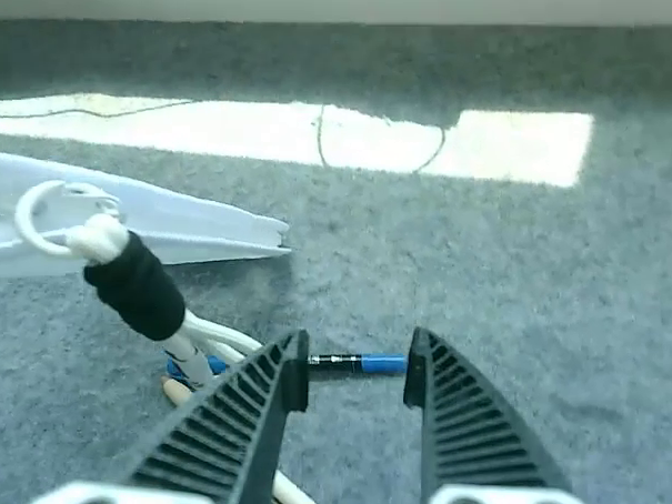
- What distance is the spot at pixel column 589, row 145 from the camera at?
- Around 13.7 inches
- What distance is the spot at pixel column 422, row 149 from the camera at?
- Around 14.5 inches
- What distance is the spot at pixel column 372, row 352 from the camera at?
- Around 11.4 inches
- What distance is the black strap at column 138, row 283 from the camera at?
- Around 5.4 inches
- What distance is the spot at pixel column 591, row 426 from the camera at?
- Around 9.9 inches
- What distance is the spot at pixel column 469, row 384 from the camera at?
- Around 4.1 inches
